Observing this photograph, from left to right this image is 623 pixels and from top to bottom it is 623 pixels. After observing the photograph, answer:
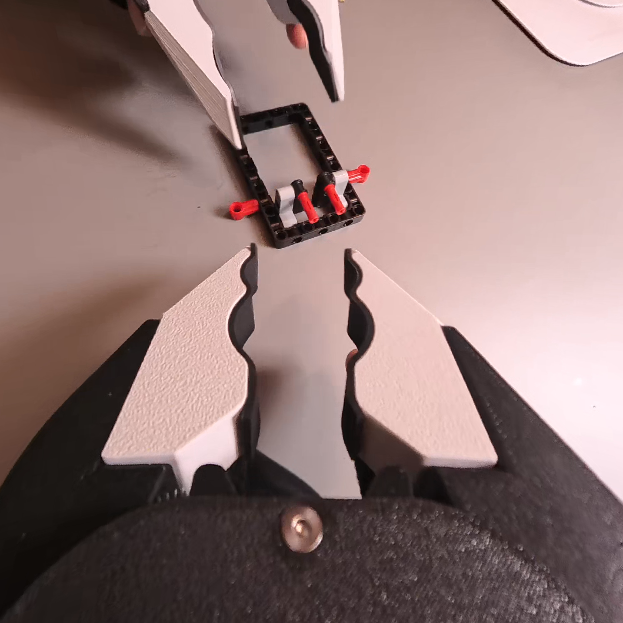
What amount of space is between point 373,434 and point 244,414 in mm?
26

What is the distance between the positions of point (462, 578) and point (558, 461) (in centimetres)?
3.0

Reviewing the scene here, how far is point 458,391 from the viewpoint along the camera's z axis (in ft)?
0.25

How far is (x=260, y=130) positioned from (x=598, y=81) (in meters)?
0.28

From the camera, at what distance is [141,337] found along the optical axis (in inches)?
3.46

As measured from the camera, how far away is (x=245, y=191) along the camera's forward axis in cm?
19.9

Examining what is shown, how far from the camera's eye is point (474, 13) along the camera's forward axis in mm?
277

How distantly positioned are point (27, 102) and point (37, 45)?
4.7 cm

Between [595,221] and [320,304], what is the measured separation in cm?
19.5

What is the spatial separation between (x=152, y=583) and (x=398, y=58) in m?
0.31

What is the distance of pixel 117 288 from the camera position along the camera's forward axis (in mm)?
173

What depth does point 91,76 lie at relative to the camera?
0.20 meters

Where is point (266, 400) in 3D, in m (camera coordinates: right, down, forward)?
(-0.022, 0.041, 0.169)

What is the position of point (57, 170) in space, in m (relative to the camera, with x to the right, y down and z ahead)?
(-0.141, -0.079, 0.184)

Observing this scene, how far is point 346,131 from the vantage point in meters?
0.22

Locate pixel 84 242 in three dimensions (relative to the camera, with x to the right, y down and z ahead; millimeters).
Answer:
(-118, -36, 176)

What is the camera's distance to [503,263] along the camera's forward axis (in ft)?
0.69

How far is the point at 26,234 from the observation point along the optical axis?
0.566ft
